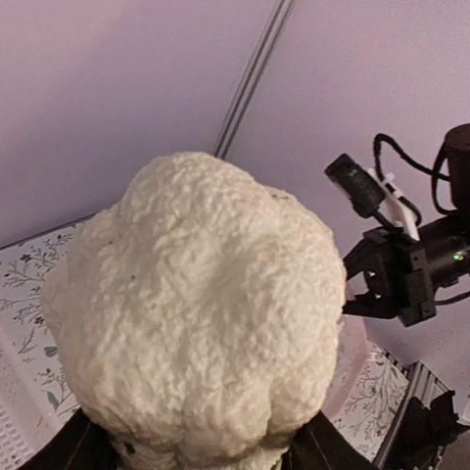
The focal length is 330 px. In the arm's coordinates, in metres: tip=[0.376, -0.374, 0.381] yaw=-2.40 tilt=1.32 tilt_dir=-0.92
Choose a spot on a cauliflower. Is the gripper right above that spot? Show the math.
Cauliflower: at (194, 299)
Spot straight below the gripper: (197, 399)
Gap right in the picture ≈ -0.016 m
Gap up in the picture ≈ 0.005 m
Picture right, in the arm's axes = (cos(yaw), sin(yaw)) = (cos(-2.40), sin(-2.40)) = (-0.737, -0.675)
Picture up, in the arm's axes = (-sin(yaw), cos(yaw)) = (0.675, -0.737)
Move = gap right · picture right + gap up · picture up = -0.016 · (-0.737, -0.675) + 0.005 · (0.675, -0.737) = (0.015, 0.007) m
Goal = tip + move = (0.376, -0.374) + (0.015, 0.007) = (0.391, -0.367) m
Length of the move = √(0.015² + 0.007²) = 0.017 m
Lined up (within 0.02 m)? 0.017 < 0.02, so yes
